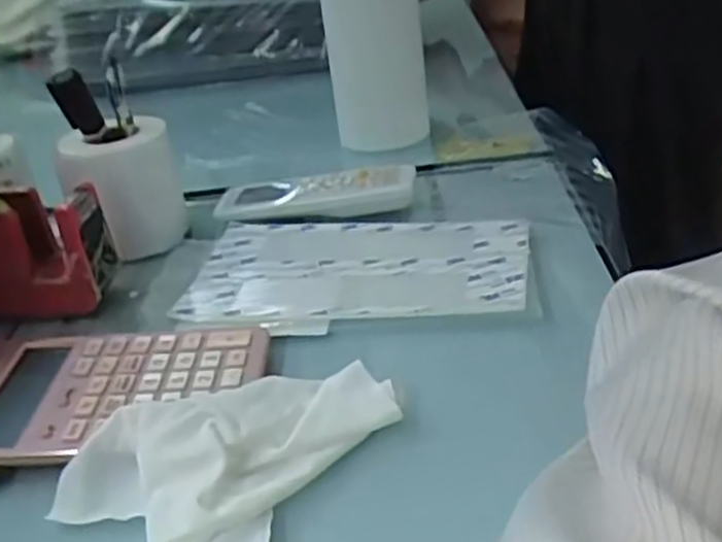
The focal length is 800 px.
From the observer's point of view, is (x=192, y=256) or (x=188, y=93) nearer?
(x=192, y=256)

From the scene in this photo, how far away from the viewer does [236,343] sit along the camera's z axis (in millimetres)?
471

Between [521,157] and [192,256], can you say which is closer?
[192,256]

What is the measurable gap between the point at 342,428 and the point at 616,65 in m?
0.822

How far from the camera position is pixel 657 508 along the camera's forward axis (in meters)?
0.251

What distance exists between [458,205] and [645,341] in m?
0.295

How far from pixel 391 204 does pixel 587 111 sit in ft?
1.856

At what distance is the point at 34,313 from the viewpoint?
0.556 metres

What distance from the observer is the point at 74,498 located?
1.254 ft

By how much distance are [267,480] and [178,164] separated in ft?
2.874

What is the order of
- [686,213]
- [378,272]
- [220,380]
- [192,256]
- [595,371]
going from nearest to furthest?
[595,371]
[220,380]
[378,272]
[192,256]
[686,213]

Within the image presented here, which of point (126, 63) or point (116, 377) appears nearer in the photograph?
point (116, 377)

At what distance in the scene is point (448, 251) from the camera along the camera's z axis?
551 mm

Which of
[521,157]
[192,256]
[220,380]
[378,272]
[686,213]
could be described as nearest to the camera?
[220,380]

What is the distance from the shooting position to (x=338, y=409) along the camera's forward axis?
40.2 centimetres

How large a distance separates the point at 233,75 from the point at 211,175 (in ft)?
0.621

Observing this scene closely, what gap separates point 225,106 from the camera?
1098 millimetres

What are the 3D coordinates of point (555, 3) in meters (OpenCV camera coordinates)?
(0.242, -0.332, 0.998)

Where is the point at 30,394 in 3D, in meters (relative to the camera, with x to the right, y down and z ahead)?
(-0.187, 0.070, 0.454)

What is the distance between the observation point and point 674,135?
1240mm

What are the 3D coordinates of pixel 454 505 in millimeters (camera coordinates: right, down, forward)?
(45, 112, 384)

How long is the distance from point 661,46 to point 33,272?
86.9 centimetres

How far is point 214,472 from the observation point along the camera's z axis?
36.8 centimetres
